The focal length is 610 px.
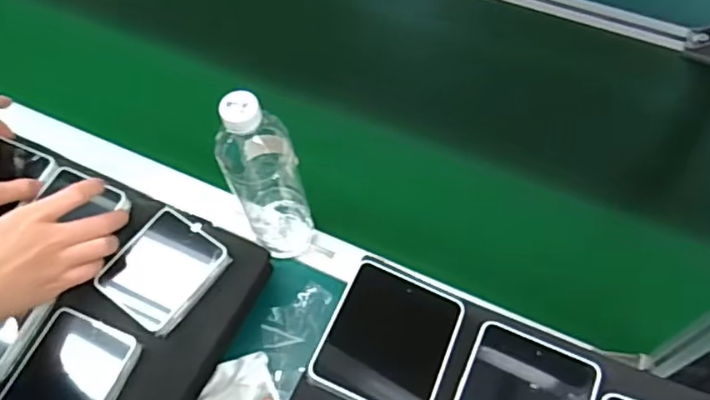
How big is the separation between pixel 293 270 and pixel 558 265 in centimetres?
58.4

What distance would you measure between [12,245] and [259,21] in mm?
1830

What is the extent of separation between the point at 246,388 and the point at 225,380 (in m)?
0.022

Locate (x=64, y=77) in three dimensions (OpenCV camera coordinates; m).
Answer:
(-0.586, -0.246, 1.232)

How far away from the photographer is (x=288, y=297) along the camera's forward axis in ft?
2.123

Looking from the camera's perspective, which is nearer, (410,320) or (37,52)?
(410,320)

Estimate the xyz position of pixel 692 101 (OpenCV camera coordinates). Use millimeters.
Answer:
(478, -140, 866)

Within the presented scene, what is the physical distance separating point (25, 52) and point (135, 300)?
2.755 feet

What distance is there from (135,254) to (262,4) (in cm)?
175.2

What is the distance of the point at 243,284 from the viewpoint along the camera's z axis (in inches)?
22.81

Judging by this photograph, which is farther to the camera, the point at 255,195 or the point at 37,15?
the point at 37,15

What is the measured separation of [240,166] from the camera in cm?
57.3

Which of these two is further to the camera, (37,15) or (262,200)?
(37,15)

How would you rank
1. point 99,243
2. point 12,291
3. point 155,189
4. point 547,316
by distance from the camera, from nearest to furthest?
point 12,291 < point 99,243 < point 155,189 < point 547,316

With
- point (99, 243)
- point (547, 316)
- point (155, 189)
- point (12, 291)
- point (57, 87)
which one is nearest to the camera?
point (12, 291)

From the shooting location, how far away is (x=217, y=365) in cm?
59.4

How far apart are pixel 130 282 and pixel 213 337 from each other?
97 mm

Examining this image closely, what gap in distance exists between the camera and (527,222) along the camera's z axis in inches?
44.39

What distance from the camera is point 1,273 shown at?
0.502 meters

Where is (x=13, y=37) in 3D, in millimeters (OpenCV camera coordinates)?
(-646, -308, 1155)

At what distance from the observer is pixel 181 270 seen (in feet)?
1.886

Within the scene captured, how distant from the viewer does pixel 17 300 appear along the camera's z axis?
51.4cm

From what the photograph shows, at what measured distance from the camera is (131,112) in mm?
1317
